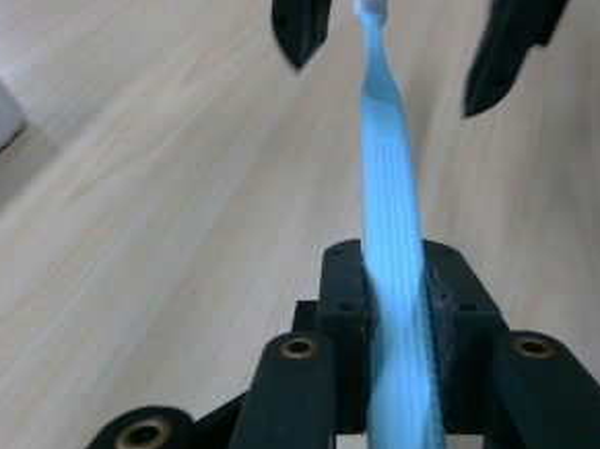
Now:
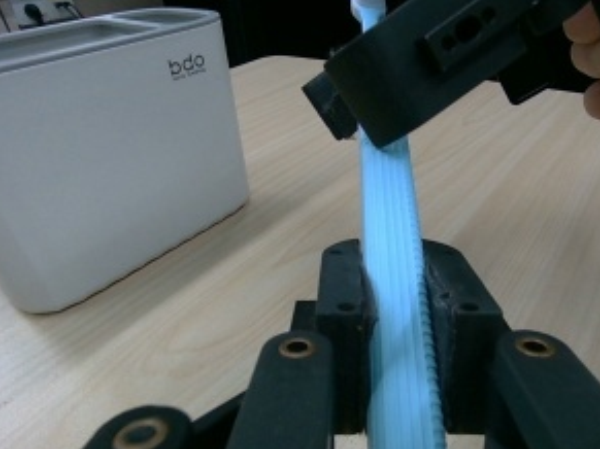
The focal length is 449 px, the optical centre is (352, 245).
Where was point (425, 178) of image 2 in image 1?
[246, 47]
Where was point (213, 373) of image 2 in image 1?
[5, 357]
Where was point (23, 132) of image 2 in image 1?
out of view
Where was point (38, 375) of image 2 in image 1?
out of view
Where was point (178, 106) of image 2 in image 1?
out of view
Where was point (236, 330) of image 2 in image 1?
[28, 295]
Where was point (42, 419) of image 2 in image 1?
out of view
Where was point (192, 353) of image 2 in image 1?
out of view
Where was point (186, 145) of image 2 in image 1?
out of view
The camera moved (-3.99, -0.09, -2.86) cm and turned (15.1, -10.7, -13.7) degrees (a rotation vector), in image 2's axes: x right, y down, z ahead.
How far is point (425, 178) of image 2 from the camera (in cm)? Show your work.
Same point in image 1: (246, 47)
Lens distortion: small
With the camera's turn undone = (246, 47) rotated by (-15.1, 10.7, 13.7) degrees = (368, 170)
Shift in x = 368 - 425 = -57 px
Pixels from centre = 368 - 352 = 16 px
Depth = (focal length · move right - pixels from centre · move ahead) / shift = (449 · (-3.99) - 16 · (-2.86)) / (-57) = (-1791.51 - (-45.76)) / (-57) = -1745.75 / (-57) = 30.6 cm
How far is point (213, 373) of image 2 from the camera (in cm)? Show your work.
Same point in image 1: (5, 357)
Lens distortion: small
With the camera's turn undone = (5, 357) rotated by (-15.1, 10.7, 13.7) degrees = (75, 395)
Shift in x = 75 - 213 = -138 px
Pixels from centre = 75 - 352 = -277 px
Depth = (focal length · move right - pixels from centre · move ahead) / shift = (449 · (-3.99) - (-277) · (-2.86)) / (-138) = (-1791.51 - 792.22) / (-138) = -2583.73 / (-138) = 18.7 cm
